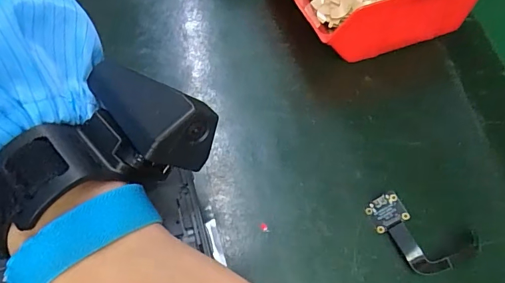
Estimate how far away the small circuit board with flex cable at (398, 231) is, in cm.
23.2
